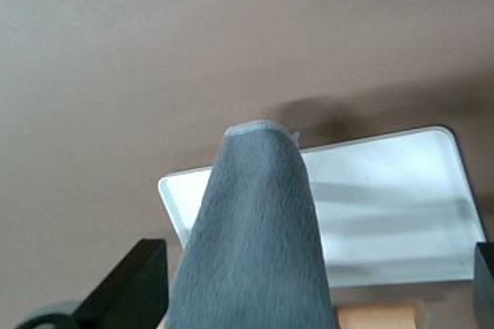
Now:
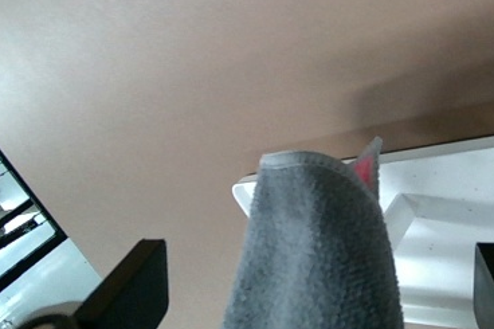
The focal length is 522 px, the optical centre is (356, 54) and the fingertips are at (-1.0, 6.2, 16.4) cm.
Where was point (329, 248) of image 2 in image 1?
[281, 169]
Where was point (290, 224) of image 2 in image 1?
[249, 165]
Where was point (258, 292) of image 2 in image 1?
[223, 205]
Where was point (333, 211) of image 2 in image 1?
[283, 151]
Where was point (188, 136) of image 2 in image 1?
[124, 138]
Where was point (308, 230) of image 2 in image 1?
[266, 162]
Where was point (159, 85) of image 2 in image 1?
[110, 93]
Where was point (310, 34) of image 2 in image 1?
[257, 63]
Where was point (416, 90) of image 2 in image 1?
[324, 107]
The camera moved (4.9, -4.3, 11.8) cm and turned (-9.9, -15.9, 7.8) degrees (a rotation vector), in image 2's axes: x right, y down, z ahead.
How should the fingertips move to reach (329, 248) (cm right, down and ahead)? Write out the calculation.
Match in image 1: (281, 169)
Lens distortion: small
Without the rotation = (281, 169) rotated by (9.9, 15.9, -7.8) degrees = (437, 76)
Parallax in y = 76 - 248 = -172 px
Pixels from centre = 76 - 54 = 22 px
Depth = (focal length * move down - pixels from centre * move ahead) / parallax = (522 * (-4.3) - 22 * 11.8) / (-172) = (-2244.6 - 259.6) / (-172) = -2504.2 / (-172) = 14.6 cm
Right of the camera = (x - centre x) * depth / focal length = (329 - 356) * 14.6 / 522 = -0.8 cm
Down from the camera = (y - centre y) * depth / focal length = (248 - 54) * 14.6 / 522 = 5.4 cm
From the fingertips = (right, down, depth) - fingertips = (-0.8, 5.4, 14.6) - (-1.0, 6.2, 16.4) = (0.2, -0.8, -1.8) cm
Between the fingers? yes
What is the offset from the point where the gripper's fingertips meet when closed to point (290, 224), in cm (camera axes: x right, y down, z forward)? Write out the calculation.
Match in image 1: (249, 165)
Lens distortion: small
Without the rotation = (249, 165) rotated by (9.9, 15.9, -7.8) degrees = (405, 75)
Parallax in y = 75 - 224 = -149 px
Pixels from centre = 75 - 54 = 21 px
Depth = (focal length * move down - pixels from centre * move ahead) / parallax = (522 * (-4.3) - 21 * 11.8) / (-149) = (-2244.6 - 247.8) / (-149) = -2492.4 / (-149) = 16.7 cm
Right of the camera = (x - centre x) * depth / focal length = (290 - 356) * 16.7 / 522 = -2.1 cm
Down from the camera = (y - centre y) * depth / focal length = (224 - 54) * 16.7 / 522 = 5.4 cm
From the fingertips = (right, down, depth) - fingertips = (-2.1, 5.4, 16.7) - (-1.0, 6.2, 16.4) = (-1.1, -0.8, 0.3) cm
Between the fingers? yes
